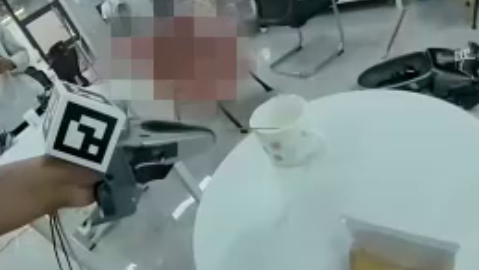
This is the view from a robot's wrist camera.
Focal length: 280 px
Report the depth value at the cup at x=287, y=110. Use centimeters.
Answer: 46.5
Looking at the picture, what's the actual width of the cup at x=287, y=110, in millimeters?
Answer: 76
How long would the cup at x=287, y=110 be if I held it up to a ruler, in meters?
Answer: 0.120
